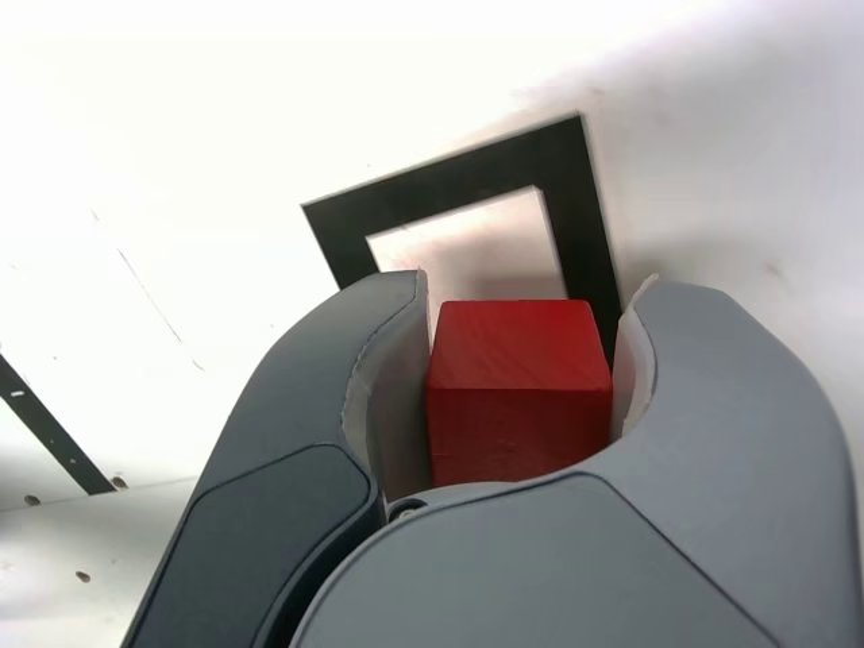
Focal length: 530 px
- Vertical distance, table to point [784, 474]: 0.12 m
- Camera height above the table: 0.17 m
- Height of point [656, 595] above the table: 0.14 m
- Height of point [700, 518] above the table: 0.13 m
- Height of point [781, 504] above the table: 0.13 m
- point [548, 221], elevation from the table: 0.00 m
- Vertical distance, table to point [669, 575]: 0.14 m
